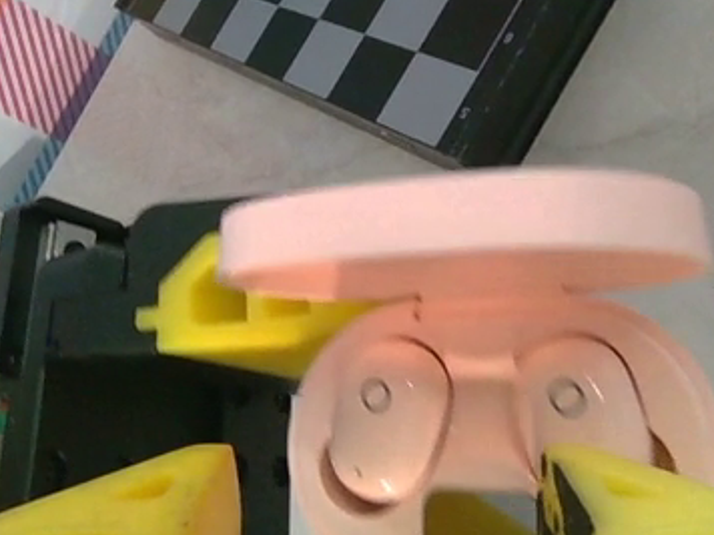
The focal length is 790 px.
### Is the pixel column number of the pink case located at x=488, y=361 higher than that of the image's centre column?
yes

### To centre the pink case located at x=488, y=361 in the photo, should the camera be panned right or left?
right

